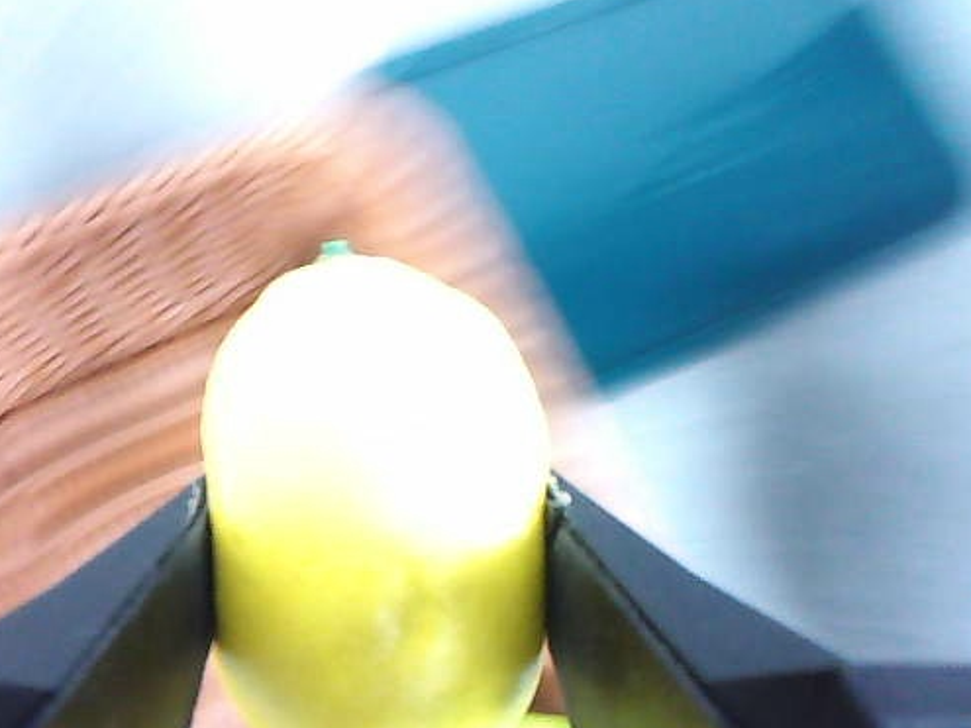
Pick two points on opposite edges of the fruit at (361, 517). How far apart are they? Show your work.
Actual size ≈ 4.2 cm
Edge pixels: (212, 517), (542, 517)
Size in the image = 542 − 212 = 330 px
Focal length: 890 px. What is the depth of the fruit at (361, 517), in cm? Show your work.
Depth = focal length × actual size / size in the image = 890 × 4.2 / 330 = 11.3 cm
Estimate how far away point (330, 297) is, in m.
0.115
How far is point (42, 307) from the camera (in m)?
0.283
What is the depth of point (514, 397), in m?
0.114
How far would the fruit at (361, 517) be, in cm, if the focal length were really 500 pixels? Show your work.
Depth = focal length × actual size / size in the image = 500 × 4.2 / 330 = 6.4 cm
